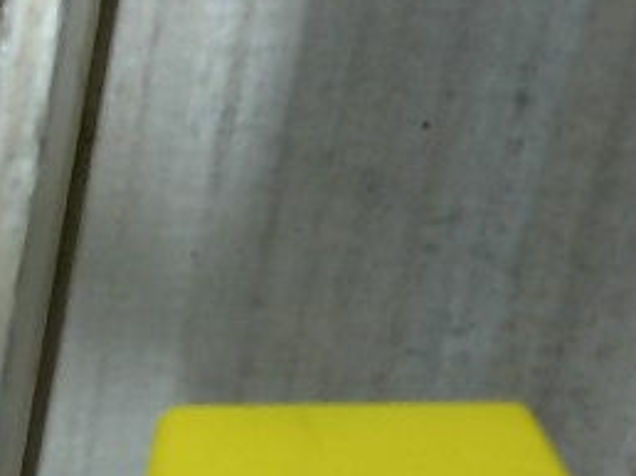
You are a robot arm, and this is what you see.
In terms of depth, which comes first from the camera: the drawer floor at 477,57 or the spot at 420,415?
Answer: The spot at 420,415.
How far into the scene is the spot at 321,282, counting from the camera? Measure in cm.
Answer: Approx. 20.7 cm.
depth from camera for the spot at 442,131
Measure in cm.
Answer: Approx. 20.1 cm.
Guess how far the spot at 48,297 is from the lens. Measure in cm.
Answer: Approx. 19.8 cm.
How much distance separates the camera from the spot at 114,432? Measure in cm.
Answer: Approx. 21.2 cm.
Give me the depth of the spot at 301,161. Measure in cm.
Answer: Approx. 20.1 cm.
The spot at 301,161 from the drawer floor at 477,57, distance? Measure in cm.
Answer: Approx. 3.5 cm.
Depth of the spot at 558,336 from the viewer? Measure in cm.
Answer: Approx. 21.3 cm.
